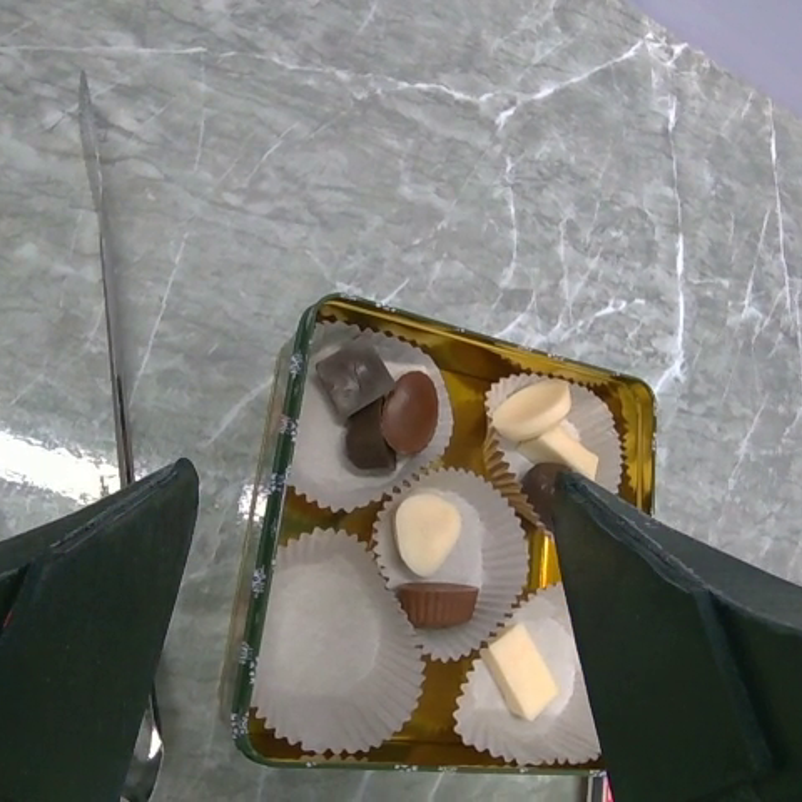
narrower than 4 cm, the chocolate at (355, 376)? Answer in JSON.
Answer: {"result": true}
Estimate the distance between the camera and the gold tin. I need it in centimeters. Answer in JSON.
Answer: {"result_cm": 30.6}
